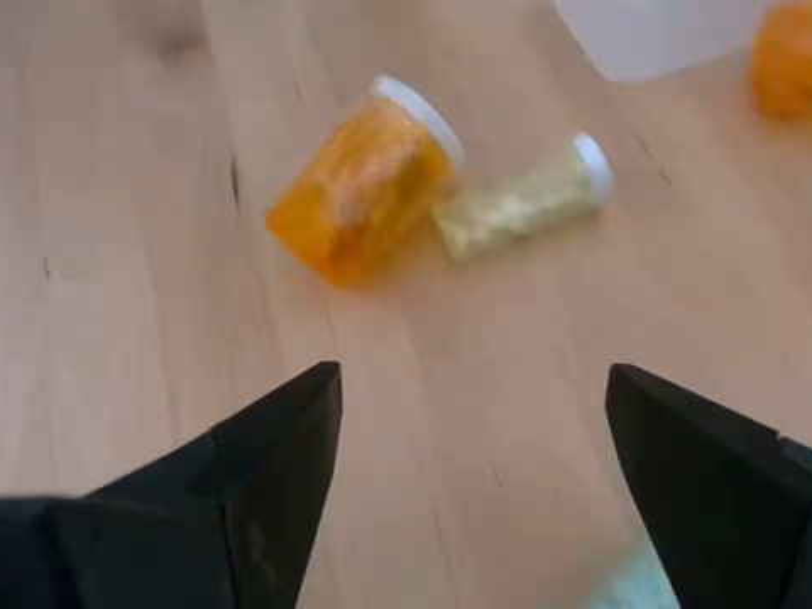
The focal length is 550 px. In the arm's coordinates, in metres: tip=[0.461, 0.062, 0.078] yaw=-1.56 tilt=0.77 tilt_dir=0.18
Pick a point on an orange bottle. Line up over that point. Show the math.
Orange bottle: pixel (347, 213)
Spot straight below the gripper: (493, 450)
Offset right in the picture ≈ -0.044 m
Offset up in the picture ≈ 0.072 m
Picture right, in the arm's axes = (cos(yaw), sin(yaw)) = (cos(-1.56), sin(-1.56)) = (0.011, -1.000)
Picture up, in the arm's axes = (-sin(yaw), cos(yaw)) = (1.000, 0.011)
Move = offset right × picture right + offset up × picture up = -0.044 × (0.011, -1.000) + 0.072 × (1.000, 0.011) = (0.072, 0.045) m
Target = tip + move = (0.461, 0.062) + (0.072, 0.045) = (0.533, 0.107) m
Distance to move = √(0.072² + 0.045²) = 0.085 m
Lined up to begin with (within 0.02 m)? 0.085 ≥ 0.02, so no
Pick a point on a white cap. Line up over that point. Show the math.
White cap: pixel (587, 149)
Spot straight below the gripper: (493, 450)
Offset right in the picture ≈ 0.038 m
Offset up in the picture ≈ 0.102 m
Picture right, in the arm's axes = (cos(yaw), sin(yaw)) = (cos(-1.56), sin(-1.56)) = (0.011, -1.000)
Picture up, in the arm's axes = (-sin(yaw), cos(yaw)) = (1.000, 0.011)
Move = offset right × picture right + offset up × picture up = 0.038 × (0.011, -1.000) + 0.102 × (1.000, 0.011) = (0.102, -0.037) m
Target = tip + move = (0.461, 0.062) + (0.102, -0.037) = (0.563, 0.025) m
Distance to move = √(0.102² + (-0.037)²) = 0.109 m
Lined up to begin with (within 0.02 m)? 0.109 ≥ 0.02, so no
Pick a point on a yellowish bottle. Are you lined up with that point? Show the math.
Yellowish bottle: pixel (486, 219)
Spot straight below the gripper: (493, 450)
Offset right in the picture ≈ 0.001 m
Offset up in the picture ≈ 0.086 m
Picture right, in the arm's axes = (cos(yaw), sin(yaw)) = (cos(-1.56), sin(-1.56)) = (0.011, -1.000)
Picture up, in the arm's axes = (-sin(yaw), cos(yaw)) = (1.000, 0.011)
Move = offset right × picture right + offset up × picture up = 0.001 × (0.011, -1.000) + 0.086 × (1.000, 0.011) = (0.086, 0.000) m
Target = tip + move = (0.461, 0.062) + (0.086, 0.000) = (0.547, 0.062) m
Distance to move = √(0.086² + 0.000²) = 0.086 m
Lined up (within 0.02 m)? 0.086 ≥ 0.02, so no
